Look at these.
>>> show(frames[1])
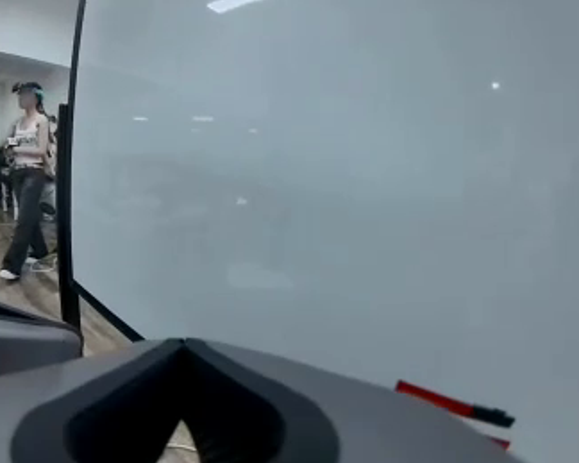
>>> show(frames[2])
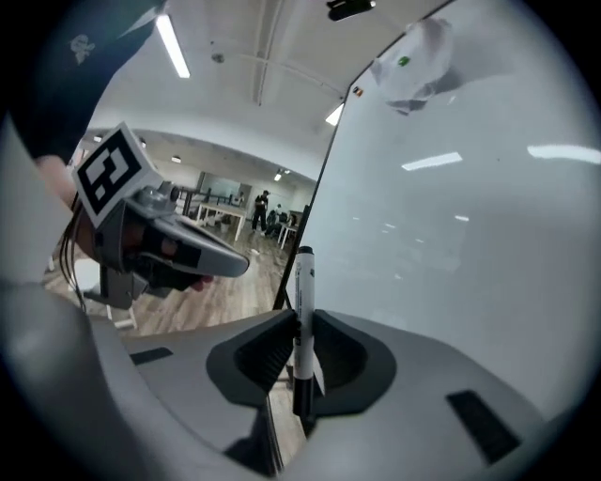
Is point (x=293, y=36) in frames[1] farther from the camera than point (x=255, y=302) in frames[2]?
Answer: No
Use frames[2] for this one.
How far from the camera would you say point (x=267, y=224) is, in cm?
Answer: 467.5 centimetres
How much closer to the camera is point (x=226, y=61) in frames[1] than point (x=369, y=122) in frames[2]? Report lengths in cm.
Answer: 4.3 centimetres
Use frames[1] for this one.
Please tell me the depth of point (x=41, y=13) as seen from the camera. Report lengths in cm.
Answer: 149.8 centimetres
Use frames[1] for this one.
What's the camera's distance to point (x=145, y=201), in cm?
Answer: 26.4 centimetres
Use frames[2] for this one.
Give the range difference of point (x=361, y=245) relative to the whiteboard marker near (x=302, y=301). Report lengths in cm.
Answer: 9.7 centimetres
